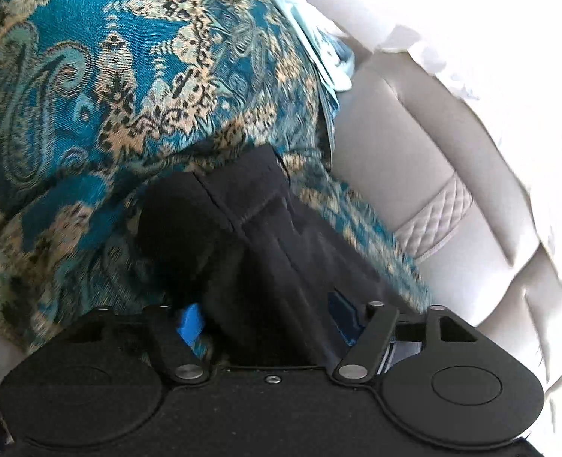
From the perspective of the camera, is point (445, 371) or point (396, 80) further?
point (396, 80)

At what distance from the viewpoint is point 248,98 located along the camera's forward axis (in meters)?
0.246

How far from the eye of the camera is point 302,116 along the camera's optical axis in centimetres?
39.9

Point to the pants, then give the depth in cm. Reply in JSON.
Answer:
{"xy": [244, 219], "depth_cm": 18.1}

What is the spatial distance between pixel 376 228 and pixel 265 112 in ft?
1.103

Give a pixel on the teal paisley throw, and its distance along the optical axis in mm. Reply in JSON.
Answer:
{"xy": [86, 98], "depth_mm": 106}

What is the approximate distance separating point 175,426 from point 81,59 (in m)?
0.155

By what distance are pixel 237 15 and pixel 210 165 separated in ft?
0.496

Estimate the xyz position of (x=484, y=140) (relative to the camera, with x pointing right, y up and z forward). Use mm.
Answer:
(479, 203, 504)

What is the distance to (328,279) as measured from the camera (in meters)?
0.217

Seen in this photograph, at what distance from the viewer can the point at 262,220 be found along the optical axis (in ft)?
0.637

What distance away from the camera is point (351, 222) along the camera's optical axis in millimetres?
402

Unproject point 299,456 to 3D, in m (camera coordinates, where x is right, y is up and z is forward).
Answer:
(0.004, -0.040, 0.037)

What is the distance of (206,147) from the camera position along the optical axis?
23.1 cm

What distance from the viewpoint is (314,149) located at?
514mm

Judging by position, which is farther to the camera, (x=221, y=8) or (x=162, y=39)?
(x=221, y=8)

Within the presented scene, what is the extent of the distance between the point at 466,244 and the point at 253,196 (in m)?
0.546

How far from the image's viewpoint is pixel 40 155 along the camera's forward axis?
97 mm

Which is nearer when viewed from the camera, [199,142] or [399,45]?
[199,142]
